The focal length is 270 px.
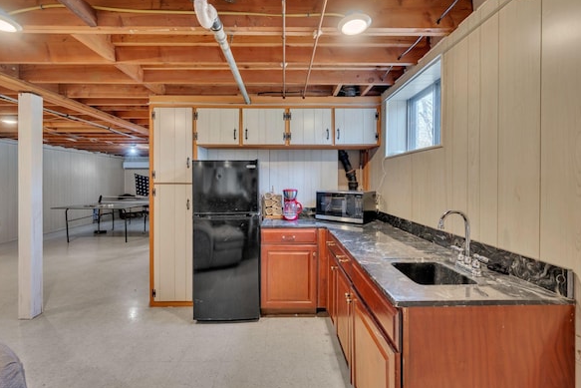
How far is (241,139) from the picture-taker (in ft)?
9.98

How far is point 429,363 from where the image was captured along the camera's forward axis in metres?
1.05

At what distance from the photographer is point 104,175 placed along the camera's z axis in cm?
963

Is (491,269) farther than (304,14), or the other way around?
(304,14)

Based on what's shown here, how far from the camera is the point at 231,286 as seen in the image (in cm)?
268

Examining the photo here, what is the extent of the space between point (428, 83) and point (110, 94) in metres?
3.29

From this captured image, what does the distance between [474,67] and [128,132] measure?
6.03 metres

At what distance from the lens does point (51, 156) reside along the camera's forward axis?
7.43m

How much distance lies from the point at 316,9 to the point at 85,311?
3601 millimetres

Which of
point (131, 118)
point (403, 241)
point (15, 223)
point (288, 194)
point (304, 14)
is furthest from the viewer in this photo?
point (15, 223)

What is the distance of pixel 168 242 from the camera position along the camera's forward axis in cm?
303

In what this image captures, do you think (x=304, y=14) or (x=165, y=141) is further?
(x=165, y=141)

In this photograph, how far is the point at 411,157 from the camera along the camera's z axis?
7.72 ft

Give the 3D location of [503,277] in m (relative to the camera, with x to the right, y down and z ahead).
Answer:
(1.03, 0.40, 1.30)

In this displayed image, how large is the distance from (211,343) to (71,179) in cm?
829

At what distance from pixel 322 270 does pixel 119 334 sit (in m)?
1.94

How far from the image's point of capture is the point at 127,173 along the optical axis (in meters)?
10.7

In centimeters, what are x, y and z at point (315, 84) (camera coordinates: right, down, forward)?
(26, -113, 279)

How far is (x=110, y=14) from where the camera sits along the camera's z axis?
175cm

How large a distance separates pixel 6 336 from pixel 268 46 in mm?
3402

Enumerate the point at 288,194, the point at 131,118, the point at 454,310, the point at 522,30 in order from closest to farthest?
the point at 454,310
the point at 522,30
the point at 288,194
the point at 131,118

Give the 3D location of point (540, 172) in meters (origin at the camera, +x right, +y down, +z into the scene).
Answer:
(1.09, -0.10, 1.16)

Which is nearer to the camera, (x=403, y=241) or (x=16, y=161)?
(x=403, y=241)
